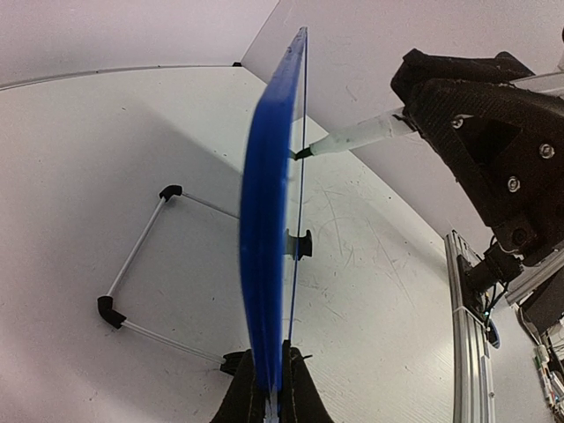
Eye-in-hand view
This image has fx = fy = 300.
How far do the fingertips need to slide left or right to match up with the marker at (389, 125) in centimetres? Count left as positive. -> -3.9
Is the marker at (389, 125) beyond where the jaws end up after a 2 centimetres advance along their pointing direction? Answer yes or no. -> Yes
In the tool frame, what's the up-or-down component of the offset to the marker at (389, 125) from the tool axis in centimetres? Use signs: + is up. -> +7.1
